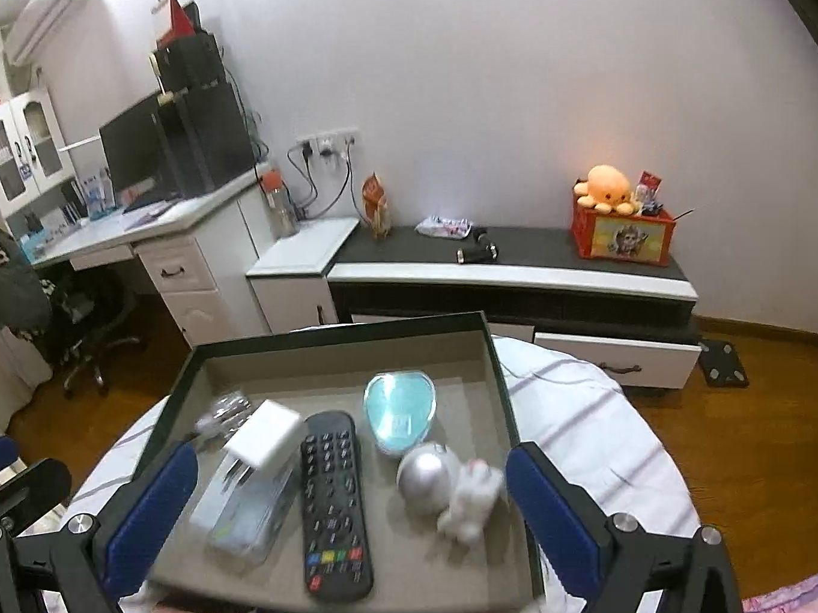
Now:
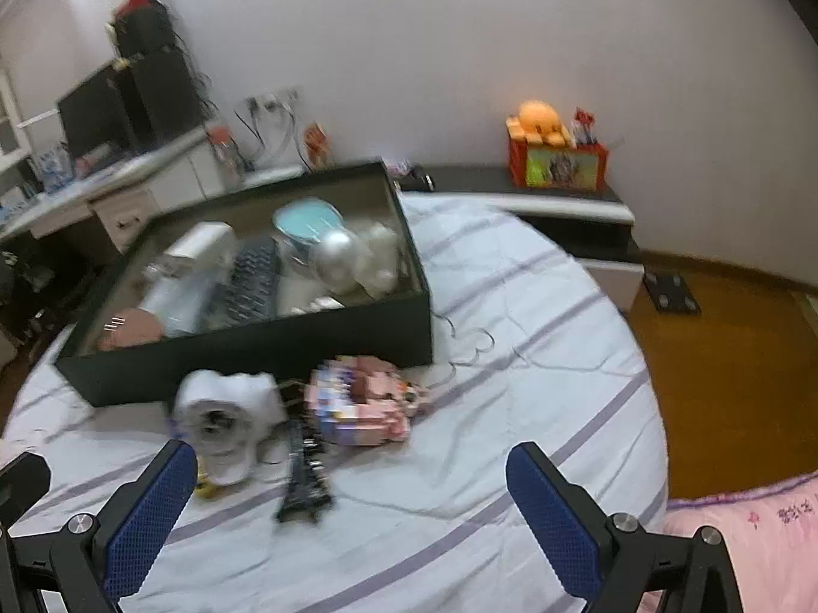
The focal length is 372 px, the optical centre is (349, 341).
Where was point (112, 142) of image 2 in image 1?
[157, 177]
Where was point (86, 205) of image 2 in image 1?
[129, 247]
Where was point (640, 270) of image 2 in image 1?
[697, 349]
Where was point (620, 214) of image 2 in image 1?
[685, 293]
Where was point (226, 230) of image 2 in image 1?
[296, 425]
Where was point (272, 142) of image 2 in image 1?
[326, 191]
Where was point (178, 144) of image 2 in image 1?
[227, 190]
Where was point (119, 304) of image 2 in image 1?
hidden
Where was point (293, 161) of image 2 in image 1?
[348, 213]
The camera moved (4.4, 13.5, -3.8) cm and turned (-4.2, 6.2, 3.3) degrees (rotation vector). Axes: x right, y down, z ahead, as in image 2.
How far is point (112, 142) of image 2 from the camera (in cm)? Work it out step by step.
In image 1: (157, 177)
Lens distortion: too large to triangulate
Estimated depth ≈ 127.0 cm
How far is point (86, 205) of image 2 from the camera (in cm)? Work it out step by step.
In image 1: (129, 247)
Lens distortion: too large to triangulate
Estimated depth ≈ 103.2 cm
